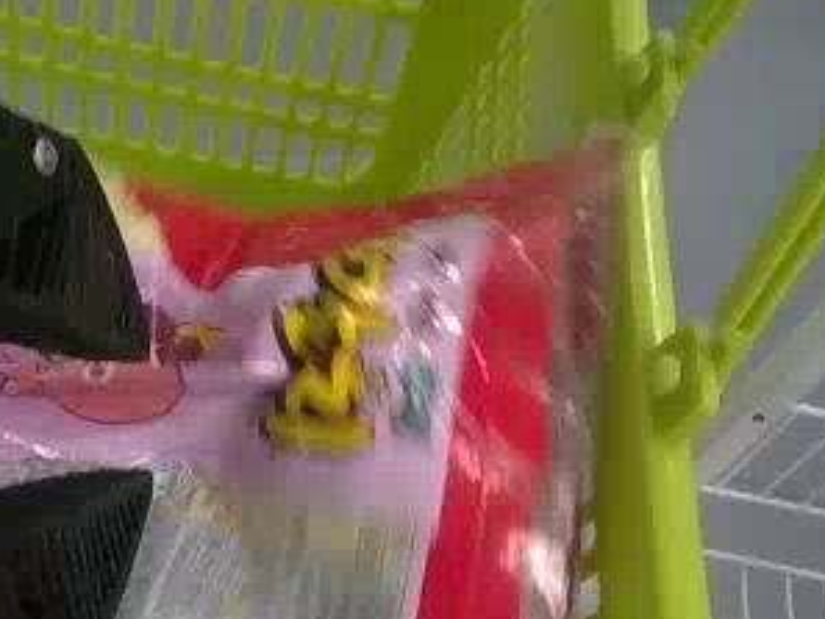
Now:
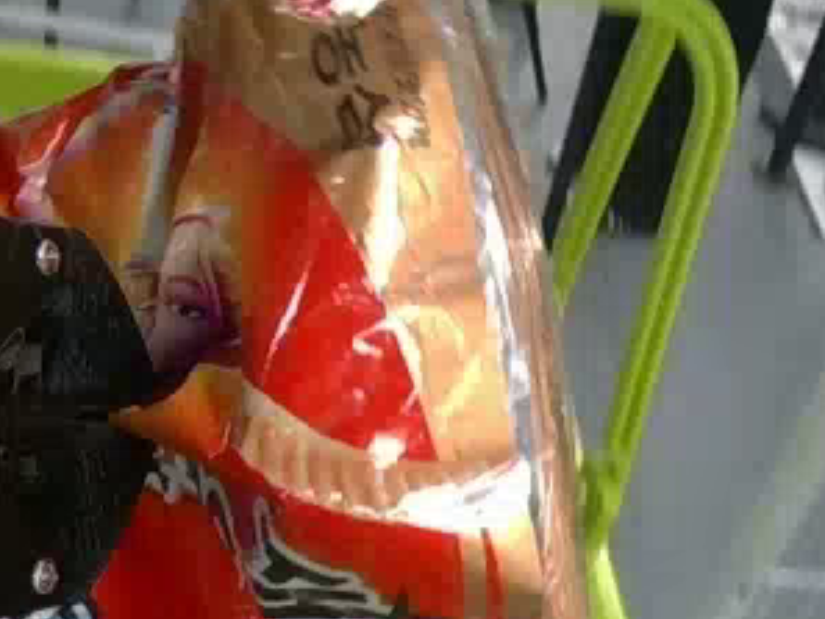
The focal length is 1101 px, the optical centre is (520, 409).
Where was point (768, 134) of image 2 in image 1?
out of view
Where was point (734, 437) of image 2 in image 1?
[742, 204]
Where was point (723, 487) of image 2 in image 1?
[720, 255]
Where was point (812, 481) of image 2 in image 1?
out of view
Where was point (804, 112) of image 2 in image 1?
out of view
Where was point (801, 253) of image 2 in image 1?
out of view
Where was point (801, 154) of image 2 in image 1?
out of view
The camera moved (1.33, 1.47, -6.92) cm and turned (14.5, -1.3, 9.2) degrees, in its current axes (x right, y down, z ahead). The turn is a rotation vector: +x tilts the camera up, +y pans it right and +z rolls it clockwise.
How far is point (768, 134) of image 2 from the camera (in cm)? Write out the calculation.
In image 1: out of view, so can't triangulate
Depth ~ 270.5 cm
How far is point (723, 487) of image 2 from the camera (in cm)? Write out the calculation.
In image 1: (720, 255)
Lens distortion: small
Without the rotation = (720, 255) rotated by (-14.5, 1.3, -9.2) degrees = (740, 502)
Disparity in x = 740 - 723 = 17 px
Pixels from centre = 740 - 520 = 220 px
Depth = (focal length * move right - pixels from centre * move ahead) / disparity = (1101 * 1.33 - 220 * (-6.92)) / 17 = (1464.33 - (-1522.4)) / 17 = 2986.73 / 17 = 175.7 cm
